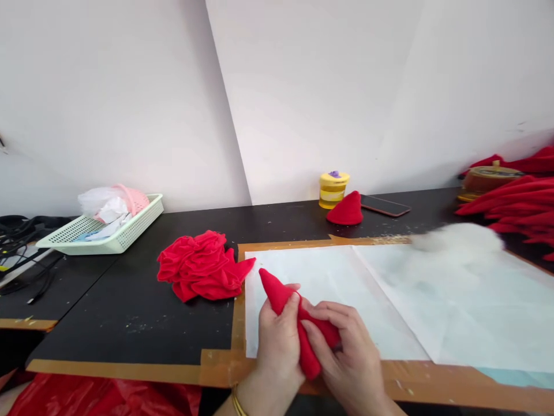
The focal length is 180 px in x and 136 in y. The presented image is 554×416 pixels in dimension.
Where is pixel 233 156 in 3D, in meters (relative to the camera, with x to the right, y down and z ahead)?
(-0.145, -0.229, 0.587)

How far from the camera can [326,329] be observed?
23.9cm

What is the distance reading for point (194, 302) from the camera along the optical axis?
35.5 cm

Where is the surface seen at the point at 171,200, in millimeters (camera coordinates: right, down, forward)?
(-452, -41, 705)

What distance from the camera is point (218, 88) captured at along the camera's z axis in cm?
45.0

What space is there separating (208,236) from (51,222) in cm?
76.1

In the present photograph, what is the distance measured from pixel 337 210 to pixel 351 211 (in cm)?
3.4

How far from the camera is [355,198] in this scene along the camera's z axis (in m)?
0.535

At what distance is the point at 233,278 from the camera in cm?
36.2

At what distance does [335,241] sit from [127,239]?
24.49 inches

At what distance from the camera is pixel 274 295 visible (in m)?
0.272

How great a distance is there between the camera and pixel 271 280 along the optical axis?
0.926ft

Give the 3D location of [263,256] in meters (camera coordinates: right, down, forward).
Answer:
(-0.036, 0.165, 0.470)

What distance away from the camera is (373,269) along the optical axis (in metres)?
0.440

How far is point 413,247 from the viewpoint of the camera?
47.0 centimetres

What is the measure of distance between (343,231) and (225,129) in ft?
1.723

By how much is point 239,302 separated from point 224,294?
0.036 metres

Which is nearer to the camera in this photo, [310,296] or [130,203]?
[310,296]

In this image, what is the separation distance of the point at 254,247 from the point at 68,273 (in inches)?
22.61
